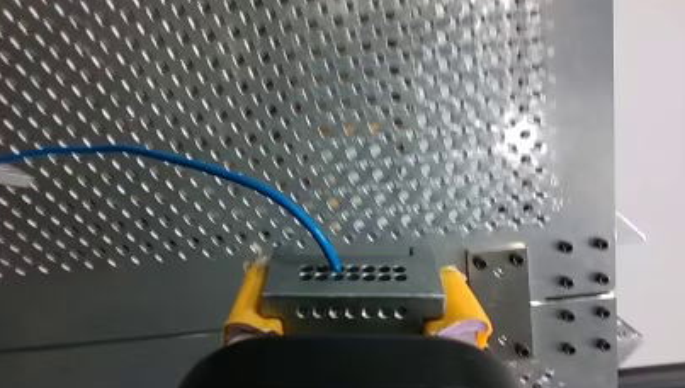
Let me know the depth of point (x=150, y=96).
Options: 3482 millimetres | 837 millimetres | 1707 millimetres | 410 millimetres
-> 410 millimetres
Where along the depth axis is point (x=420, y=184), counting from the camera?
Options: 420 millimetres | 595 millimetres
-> 420 millimetres
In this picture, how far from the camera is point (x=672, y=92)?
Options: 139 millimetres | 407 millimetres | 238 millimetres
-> 407 millimetres
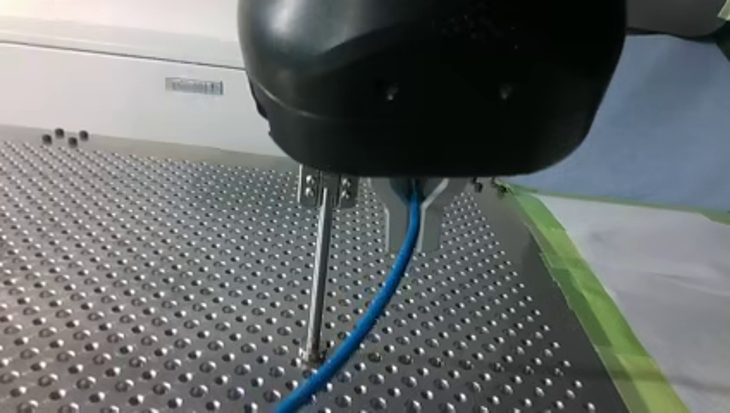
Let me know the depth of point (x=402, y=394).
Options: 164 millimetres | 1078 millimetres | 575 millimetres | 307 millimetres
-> 307 millimetres
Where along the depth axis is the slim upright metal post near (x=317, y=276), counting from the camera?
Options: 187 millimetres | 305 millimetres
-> 305 millimetres
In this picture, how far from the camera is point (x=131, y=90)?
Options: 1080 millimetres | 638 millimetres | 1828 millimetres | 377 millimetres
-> 1080 millimetres
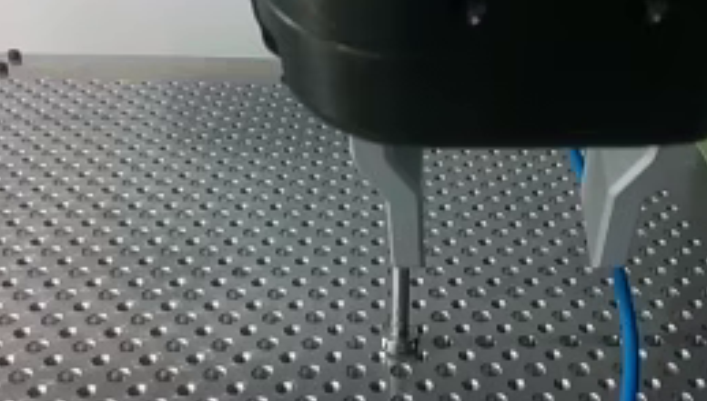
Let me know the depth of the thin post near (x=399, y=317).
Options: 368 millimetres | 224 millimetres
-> 368 millimetres
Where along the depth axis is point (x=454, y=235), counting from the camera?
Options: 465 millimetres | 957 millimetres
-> 465 millimetres
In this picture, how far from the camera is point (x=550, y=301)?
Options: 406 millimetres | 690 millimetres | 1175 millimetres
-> 406 millimetres
